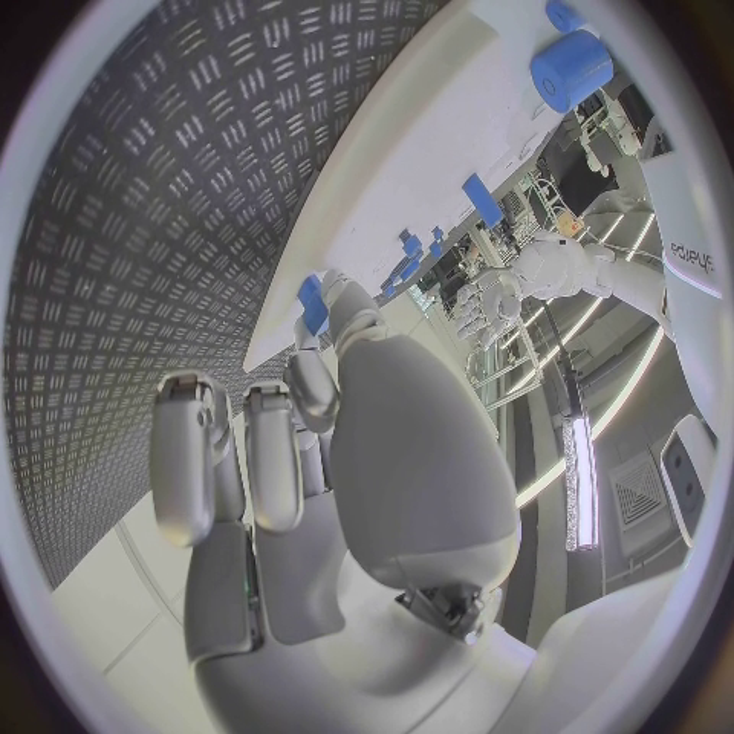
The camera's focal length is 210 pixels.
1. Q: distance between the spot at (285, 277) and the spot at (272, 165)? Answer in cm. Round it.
5
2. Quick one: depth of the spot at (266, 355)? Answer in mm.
176
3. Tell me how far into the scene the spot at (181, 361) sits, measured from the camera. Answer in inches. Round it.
4
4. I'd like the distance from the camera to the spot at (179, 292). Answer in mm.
60
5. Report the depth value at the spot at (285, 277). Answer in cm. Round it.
10
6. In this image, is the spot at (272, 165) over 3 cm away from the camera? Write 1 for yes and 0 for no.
1
